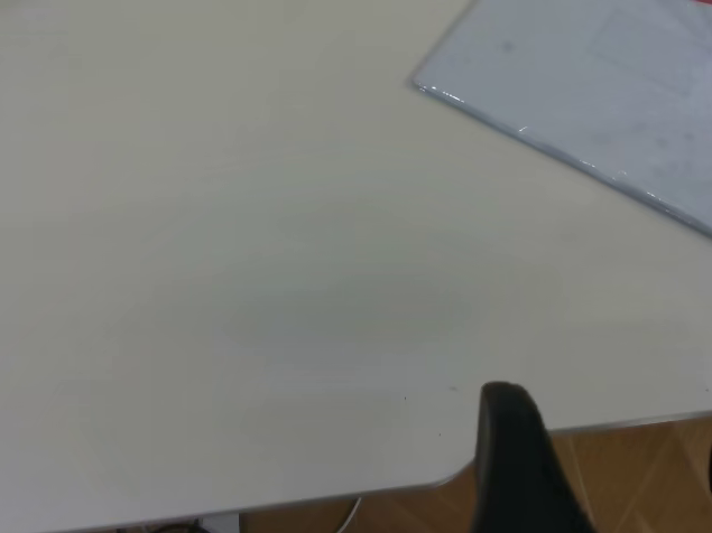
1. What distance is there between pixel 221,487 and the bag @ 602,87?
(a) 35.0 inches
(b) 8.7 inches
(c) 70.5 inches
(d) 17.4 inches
d
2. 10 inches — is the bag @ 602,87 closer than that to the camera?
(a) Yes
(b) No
b
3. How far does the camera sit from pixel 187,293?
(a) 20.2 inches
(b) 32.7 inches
a
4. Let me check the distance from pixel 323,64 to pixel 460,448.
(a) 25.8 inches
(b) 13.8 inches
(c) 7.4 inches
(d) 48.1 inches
b
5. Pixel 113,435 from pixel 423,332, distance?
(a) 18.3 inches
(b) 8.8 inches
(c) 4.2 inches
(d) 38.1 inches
b
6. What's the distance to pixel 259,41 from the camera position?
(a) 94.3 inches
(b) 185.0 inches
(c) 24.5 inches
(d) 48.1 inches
c
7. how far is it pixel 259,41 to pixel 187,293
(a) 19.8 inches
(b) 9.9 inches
b
